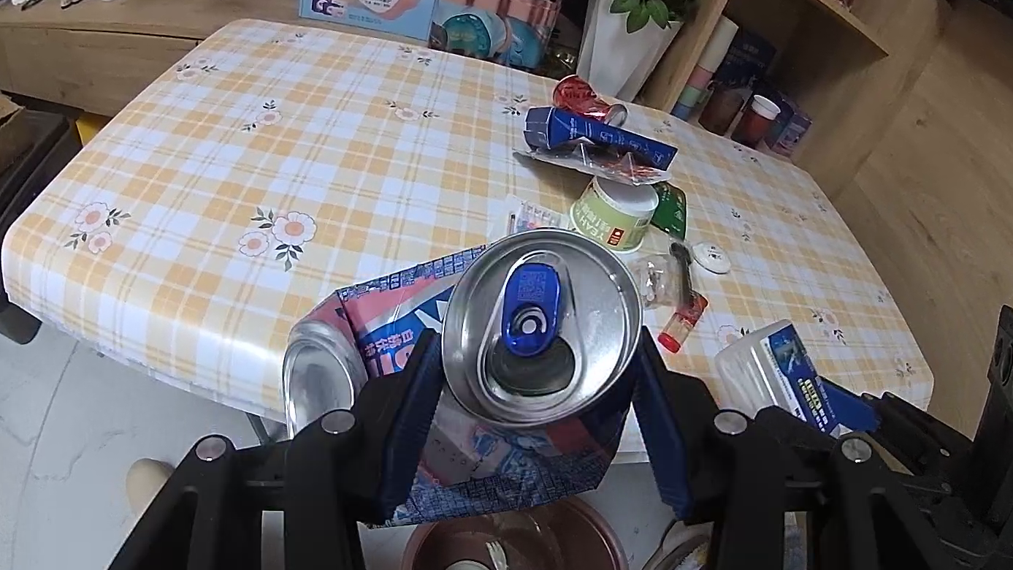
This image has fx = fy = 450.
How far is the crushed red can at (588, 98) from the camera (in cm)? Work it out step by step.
True size ≈ 10.6 cm
Endpoints: (555, 87), (627, 111)
Size in the image = sqrt((627 - 555)^2 + (111 - 87)^2) = 76 px
Distance = focal length * true size / size in the image = 450 * 10.6 / 76 = 62.8 cm
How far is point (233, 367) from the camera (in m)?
0.251
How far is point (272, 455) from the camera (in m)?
0.068
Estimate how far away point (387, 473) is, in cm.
6.7
